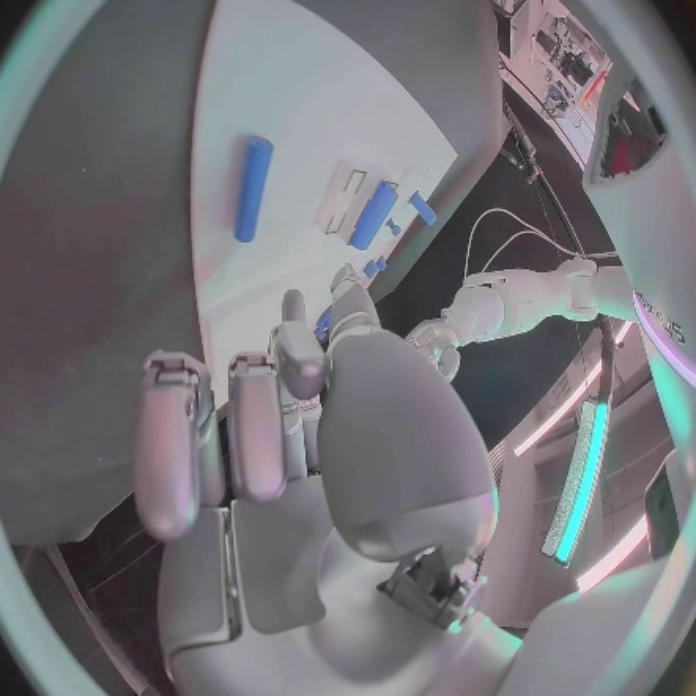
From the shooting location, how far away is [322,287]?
296 millimetres

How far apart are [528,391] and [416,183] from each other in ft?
3.377

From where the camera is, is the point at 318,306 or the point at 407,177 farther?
the point at 318,306

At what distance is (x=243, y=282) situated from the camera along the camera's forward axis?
0.534ft

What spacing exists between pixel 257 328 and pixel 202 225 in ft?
0.482

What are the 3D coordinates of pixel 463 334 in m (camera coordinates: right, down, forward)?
(0.225, -0.020, 0.379)

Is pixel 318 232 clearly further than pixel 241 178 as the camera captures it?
Yes

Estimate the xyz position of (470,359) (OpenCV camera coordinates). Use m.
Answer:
(0.596, 0.047, 0.943)

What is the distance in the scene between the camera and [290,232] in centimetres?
16.2

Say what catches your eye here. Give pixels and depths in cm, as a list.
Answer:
- blue block (373, 213): 18.4 cm
- blue peg (254, 185): 9.0 cm

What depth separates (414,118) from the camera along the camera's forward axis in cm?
15.1

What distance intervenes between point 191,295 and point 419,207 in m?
0.283

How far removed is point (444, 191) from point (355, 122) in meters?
0.354

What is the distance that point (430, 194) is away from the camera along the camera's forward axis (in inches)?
12.67

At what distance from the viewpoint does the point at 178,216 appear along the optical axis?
3.28 inches

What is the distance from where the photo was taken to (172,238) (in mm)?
88

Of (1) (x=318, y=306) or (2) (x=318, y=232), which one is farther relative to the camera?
(1) (x=318, y=306)

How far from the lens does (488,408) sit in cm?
95.0
